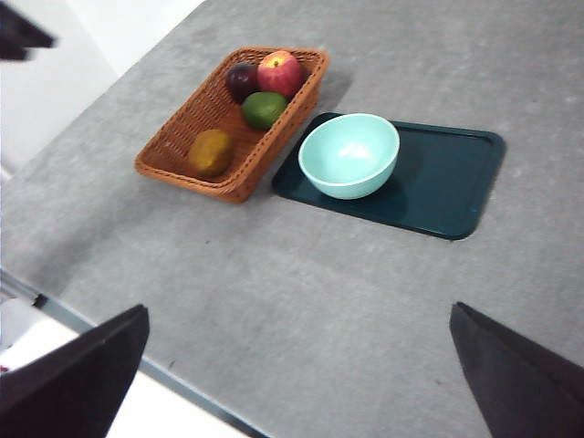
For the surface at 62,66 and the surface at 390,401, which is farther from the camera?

the surface at 62,66

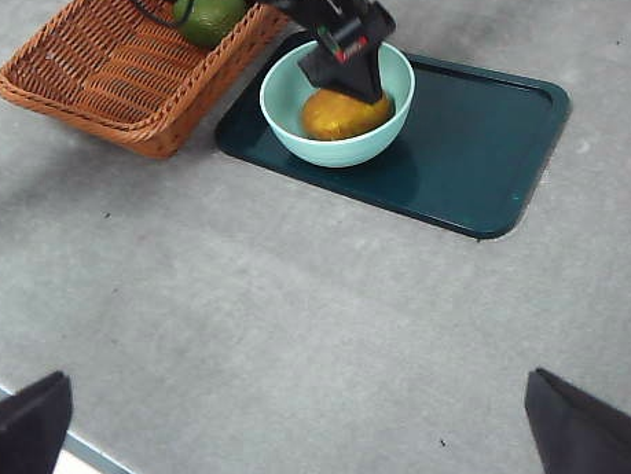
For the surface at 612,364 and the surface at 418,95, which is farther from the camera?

the surface at 418,95

